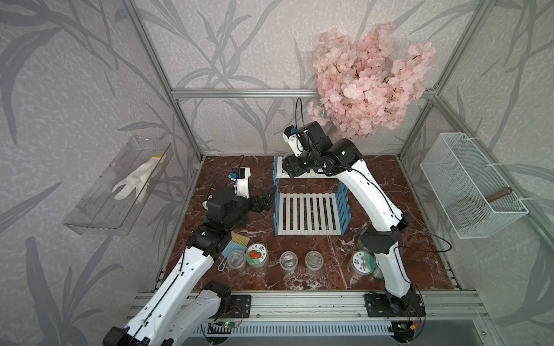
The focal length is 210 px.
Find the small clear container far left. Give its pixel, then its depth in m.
(236, 259), 0.800 m
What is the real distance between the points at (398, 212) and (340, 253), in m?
0.436
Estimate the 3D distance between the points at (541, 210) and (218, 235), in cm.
86.2
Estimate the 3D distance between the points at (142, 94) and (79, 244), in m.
0.549
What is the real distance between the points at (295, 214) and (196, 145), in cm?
68.9
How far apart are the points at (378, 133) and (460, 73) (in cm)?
41.4
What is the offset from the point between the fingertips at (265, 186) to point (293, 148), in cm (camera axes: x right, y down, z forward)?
9.5, -11.9, -7.4
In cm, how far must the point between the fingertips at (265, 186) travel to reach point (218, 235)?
24.6
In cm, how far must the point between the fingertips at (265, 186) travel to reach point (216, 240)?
25.8
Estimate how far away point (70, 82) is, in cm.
54.8
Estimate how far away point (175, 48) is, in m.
0.835
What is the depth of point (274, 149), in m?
1.244
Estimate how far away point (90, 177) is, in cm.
60.3
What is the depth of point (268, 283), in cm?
80.1
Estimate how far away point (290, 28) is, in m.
0.792
